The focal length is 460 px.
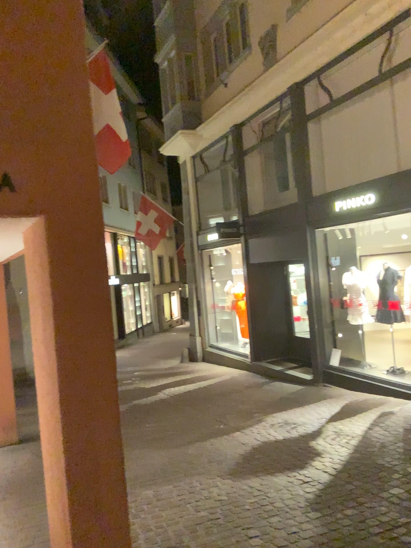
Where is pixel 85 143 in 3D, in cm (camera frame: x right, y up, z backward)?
(-60, 63, -231)

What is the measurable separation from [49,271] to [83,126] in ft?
2.48

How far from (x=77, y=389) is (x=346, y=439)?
3666 mm

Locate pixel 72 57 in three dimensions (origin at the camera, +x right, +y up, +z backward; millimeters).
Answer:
(-662, 1056, -2291)

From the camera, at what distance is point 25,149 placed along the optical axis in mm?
2174

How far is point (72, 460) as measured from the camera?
2.20m

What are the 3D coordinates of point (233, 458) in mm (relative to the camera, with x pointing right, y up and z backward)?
(299, -1974, -4734)

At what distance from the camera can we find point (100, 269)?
232 centimetres

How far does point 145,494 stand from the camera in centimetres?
407

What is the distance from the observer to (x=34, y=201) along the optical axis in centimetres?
218

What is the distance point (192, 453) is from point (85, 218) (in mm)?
3572

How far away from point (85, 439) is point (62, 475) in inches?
8.9

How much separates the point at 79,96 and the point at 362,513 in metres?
3.39

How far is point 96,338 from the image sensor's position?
2283 millimetres

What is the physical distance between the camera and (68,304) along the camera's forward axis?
88.7 inches

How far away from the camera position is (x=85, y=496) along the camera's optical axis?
2234 mm

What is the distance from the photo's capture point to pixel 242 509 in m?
3.57

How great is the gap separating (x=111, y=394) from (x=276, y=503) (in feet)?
6.87
